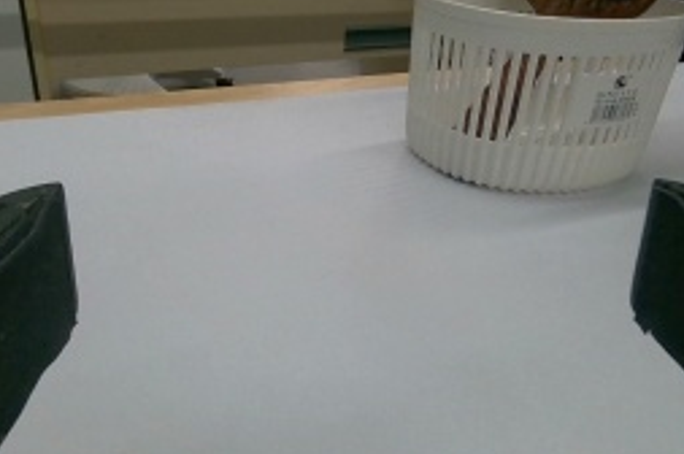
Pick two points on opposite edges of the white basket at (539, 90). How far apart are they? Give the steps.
True size: about 14.6 cm
Edges: (414, 4), (661, 98)
Apparent size = sqrt((661 - 414)^2 + (98 - 4)^2) = 264 px
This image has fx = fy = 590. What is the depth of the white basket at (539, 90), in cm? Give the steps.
Depth = focal length * true size / apparent size = 590 * 14.6 / 264 = 32.6 cm
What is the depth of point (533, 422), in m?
0.192
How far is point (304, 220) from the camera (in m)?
0.302
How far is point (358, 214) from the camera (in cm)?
30.9
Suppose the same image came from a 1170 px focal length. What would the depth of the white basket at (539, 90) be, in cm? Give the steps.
Depth = focal length * true size / apparent size = 1170 * 14.6 / 264 = 64.7 cm
